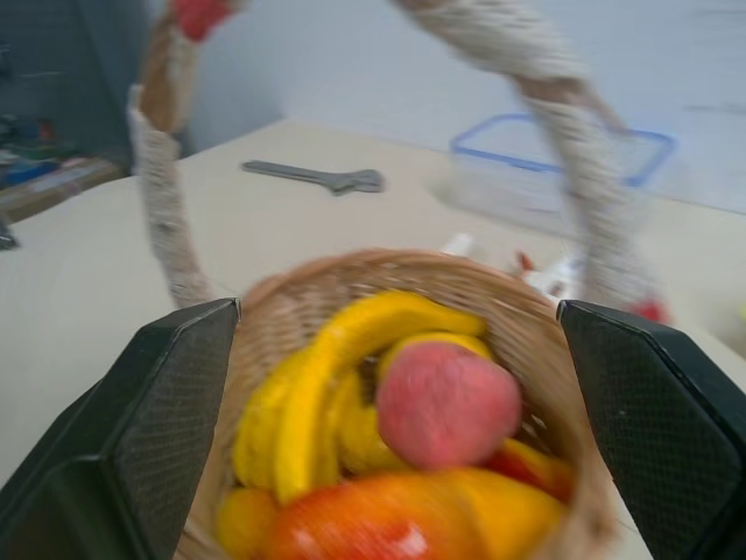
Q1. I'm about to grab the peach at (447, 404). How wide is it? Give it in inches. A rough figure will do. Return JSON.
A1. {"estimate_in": 3}

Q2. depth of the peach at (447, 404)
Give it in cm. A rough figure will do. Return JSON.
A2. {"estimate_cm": 20}

